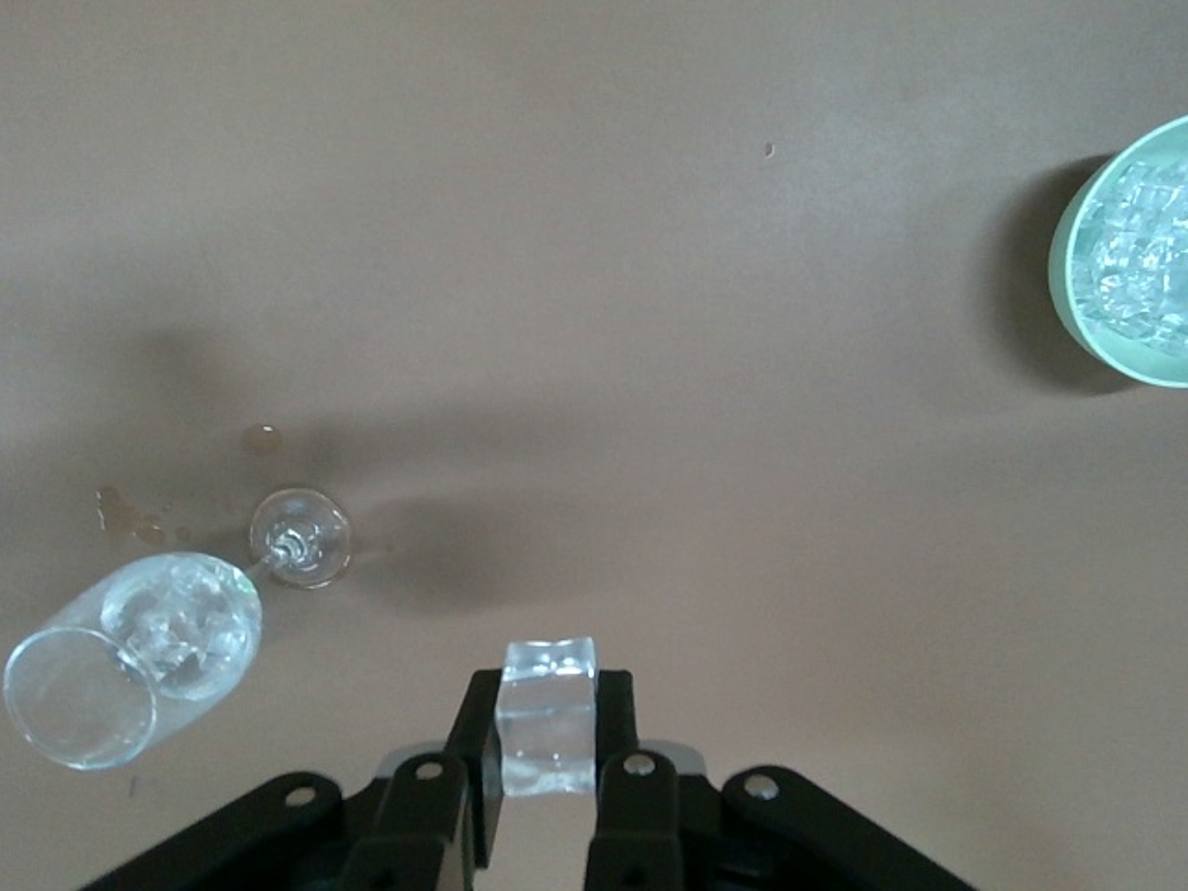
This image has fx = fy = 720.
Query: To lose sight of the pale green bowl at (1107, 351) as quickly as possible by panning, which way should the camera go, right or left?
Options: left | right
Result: left
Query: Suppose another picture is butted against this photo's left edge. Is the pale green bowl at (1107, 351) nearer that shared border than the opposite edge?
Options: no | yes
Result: no
